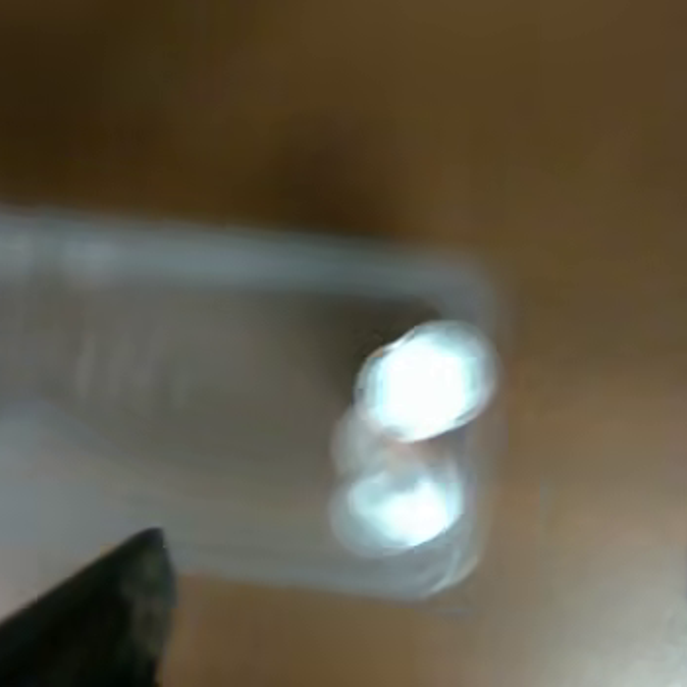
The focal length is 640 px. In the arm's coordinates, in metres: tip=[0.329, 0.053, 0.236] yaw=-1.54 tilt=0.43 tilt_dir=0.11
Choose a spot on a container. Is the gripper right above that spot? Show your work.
Container: pixel (71, 373)
Where the gripper would land: (427, 396)
Error right in the image ≈ -0.200 m
Error up in the image ≈ 0.010 m
Image right, in the arm's axes = (cos(yaw), sin(yaw)) = (cos(-1.54), sin(-1.54)) = (0.031, -1.000)
Image up, in the arm's axes = (-sin(yaw), cos(yaw)) = (1.000, 0.031)
Move = error right × image right + error up × image up = -0.200 × (0.031, -1.000) + 0.010 × (1.000, 0.031) = (0.004, 0.200) m
New position = tip + move = (0.329, 0.053) + (0.004, 0.200) = (0.333, 0.253) m
Distance to move = √(0.004² + 0.200²) = 0.200 m
Lined up (within 0.02 m)? 0.200 ≥ 0.02, so no
